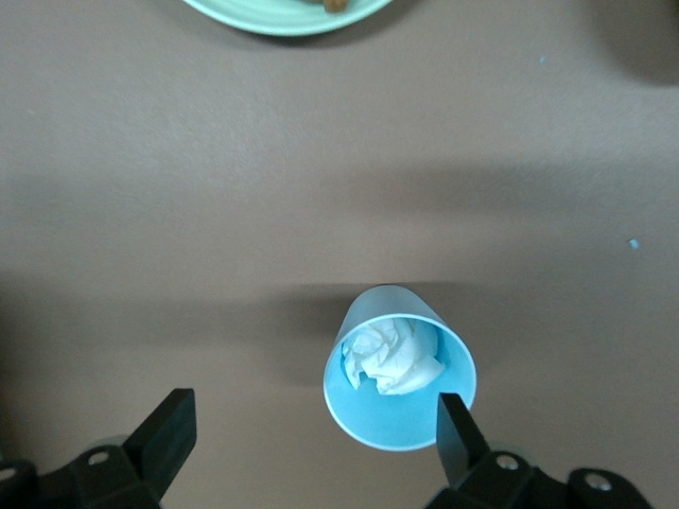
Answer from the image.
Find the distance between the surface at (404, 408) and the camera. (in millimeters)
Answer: 237 millimeters
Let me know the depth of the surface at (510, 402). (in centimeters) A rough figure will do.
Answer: 30 centimeters
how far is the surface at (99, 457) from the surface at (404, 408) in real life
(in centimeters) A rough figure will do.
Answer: 17 centimeters
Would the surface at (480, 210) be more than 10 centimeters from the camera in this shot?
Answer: yes
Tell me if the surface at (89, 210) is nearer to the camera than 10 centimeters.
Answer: no
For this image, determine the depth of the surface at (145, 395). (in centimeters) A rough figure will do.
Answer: 31 centimeters
